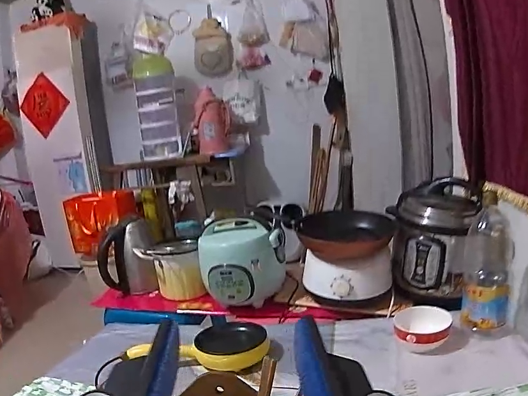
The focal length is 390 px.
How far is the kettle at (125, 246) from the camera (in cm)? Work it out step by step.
Physical span ≈ 22.7 cm
Opposite edges: (123, 219), (129, 293)
Span in the image = √((129 - 123)² + (293 - 219)²) = 74 px
Depth = focal length × physical span / span in the image = 390 × 22.7 / 74 = 119.6 cm
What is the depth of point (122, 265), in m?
1.135
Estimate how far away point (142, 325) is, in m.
0.987
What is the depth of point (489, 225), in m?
0.660
